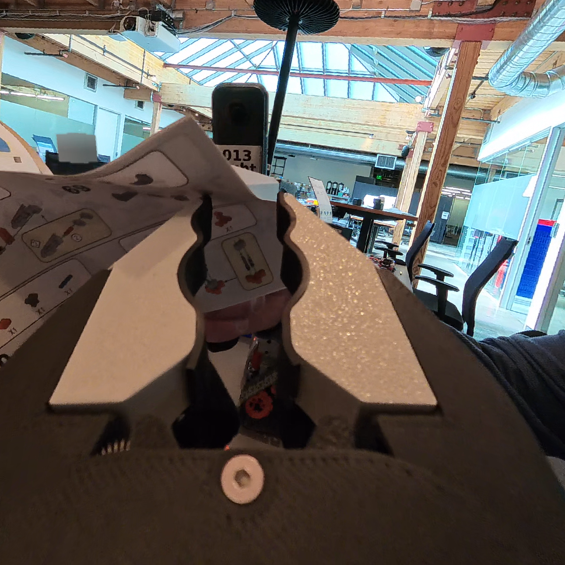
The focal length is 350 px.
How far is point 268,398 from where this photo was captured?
473 mm

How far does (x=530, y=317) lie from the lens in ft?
13.79

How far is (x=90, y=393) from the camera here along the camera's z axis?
0.06 metres

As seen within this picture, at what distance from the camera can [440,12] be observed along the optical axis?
142.15 inches

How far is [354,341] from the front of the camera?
7.8 centimetres

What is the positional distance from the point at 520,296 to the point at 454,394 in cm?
578.2

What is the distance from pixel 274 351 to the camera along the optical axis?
47.5 centimetres

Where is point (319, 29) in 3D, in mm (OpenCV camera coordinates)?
(181, -1254, 1613)

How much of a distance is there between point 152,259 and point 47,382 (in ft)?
0.13

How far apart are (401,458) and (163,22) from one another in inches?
210.82

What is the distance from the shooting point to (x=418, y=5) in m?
3.56

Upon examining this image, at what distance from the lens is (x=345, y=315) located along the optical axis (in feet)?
0.28

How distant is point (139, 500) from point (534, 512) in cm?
5.5

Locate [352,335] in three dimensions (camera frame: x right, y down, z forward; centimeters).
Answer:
(1.4, 1.0, 8.0)

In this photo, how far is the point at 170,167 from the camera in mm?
110

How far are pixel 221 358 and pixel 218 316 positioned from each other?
40.7 cm

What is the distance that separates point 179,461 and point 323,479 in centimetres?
2.1

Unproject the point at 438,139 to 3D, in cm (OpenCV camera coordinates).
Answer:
(168.7, -159.0, 388.0)
